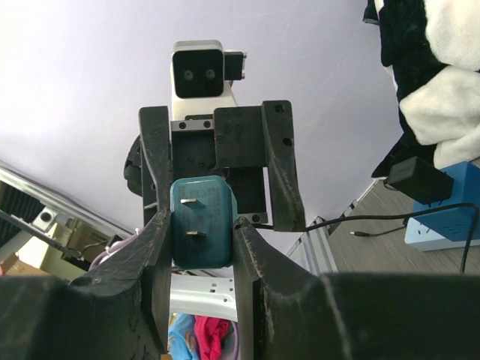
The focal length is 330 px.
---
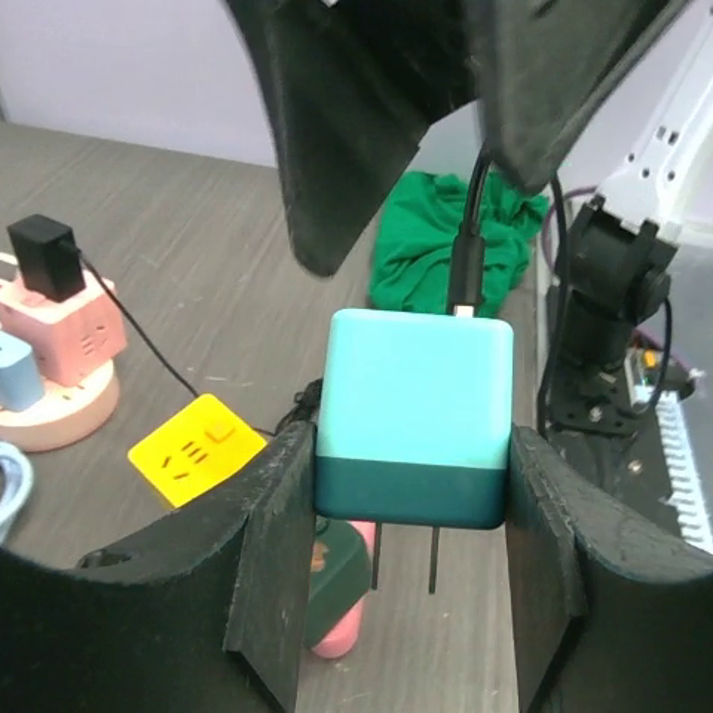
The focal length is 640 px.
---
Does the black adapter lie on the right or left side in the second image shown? left
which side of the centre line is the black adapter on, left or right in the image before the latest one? right
